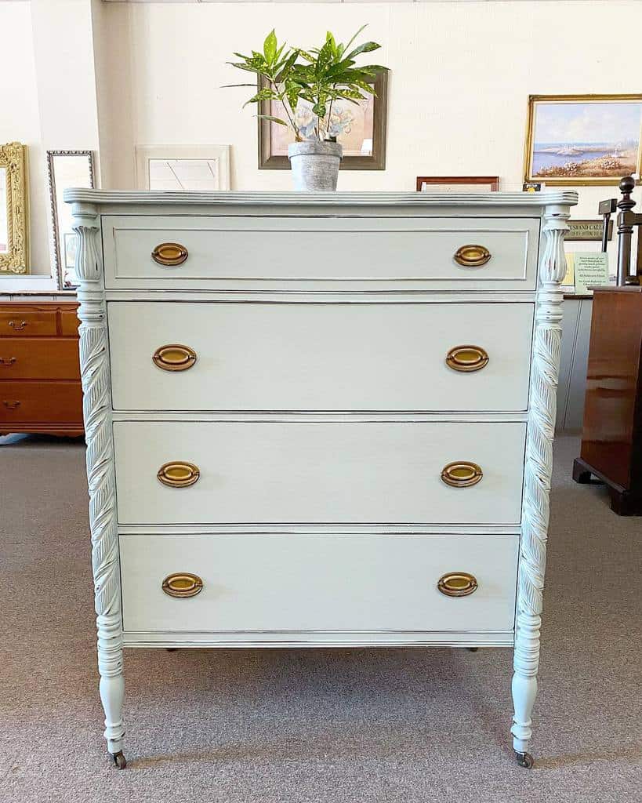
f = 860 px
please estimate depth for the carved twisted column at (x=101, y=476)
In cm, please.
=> approximately 171 cm
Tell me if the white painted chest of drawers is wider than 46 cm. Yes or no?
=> yes
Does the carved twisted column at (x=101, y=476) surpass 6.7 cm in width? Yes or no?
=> no
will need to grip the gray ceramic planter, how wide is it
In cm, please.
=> approximately 10 cm
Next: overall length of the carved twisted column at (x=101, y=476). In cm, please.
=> approximately 112 cm
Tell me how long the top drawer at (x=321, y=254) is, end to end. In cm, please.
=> approximately 83 cm
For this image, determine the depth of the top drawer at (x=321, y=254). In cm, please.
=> approximately 166 cm
